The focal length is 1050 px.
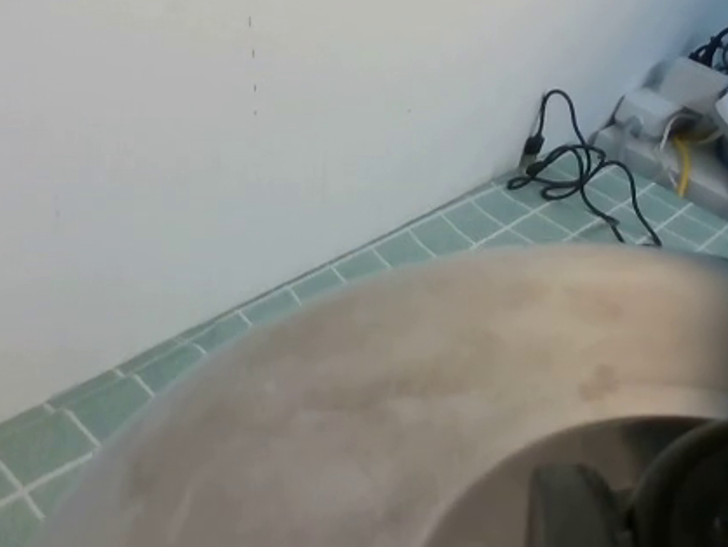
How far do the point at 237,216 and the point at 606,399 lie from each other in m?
0.373

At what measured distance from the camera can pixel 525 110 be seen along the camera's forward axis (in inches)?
33.16

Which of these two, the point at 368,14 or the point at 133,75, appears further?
the point at 368,14

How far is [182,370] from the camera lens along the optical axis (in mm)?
581

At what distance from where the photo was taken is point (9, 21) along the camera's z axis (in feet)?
1.288

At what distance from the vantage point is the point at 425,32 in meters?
0.646

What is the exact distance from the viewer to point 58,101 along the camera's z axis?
433 millimetres

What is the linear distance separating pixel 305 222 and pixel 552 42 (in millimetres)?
285

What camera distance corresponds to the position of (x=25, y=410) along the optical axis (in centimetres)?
52.7

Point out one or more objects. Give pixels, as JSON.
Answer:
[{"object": "broad brushed-steel dome", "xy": [323, 439]}]

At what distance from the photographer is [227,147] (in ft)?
1.781

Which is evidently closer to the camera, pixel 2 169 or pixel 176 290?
pixel 2 169

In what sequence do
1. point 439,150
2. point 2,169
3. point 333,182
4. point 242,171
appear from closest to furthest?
point 2,169
point 242,171
point 333,182
point 439,150

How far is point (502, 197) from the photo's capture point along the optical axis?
86.4cm

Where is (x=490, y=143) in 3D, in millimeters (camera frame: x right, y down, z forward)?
(98, -101, 818)

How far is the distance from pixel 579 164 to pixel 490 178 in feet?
0.417

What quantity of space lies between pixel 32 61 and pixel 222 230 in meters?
0.184

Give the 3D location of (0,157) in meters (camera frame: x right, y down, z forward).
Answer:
(-0.146, -0.047, 0.424)
